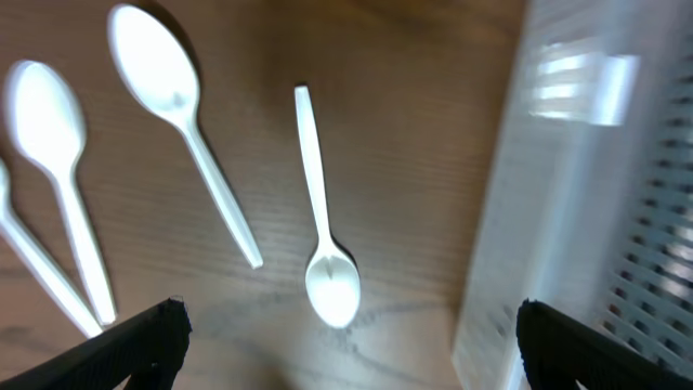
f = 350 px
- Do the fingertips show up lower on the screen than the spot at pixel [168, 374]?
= no
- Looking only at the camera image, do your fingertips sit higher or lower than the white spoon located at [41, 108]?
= lower
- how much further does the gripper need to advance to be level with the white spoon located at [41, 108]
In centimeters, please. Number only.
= 13.4
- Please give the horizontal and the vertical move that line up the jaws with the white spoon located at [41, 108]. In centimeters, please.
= left: 18.0, up: 2.8
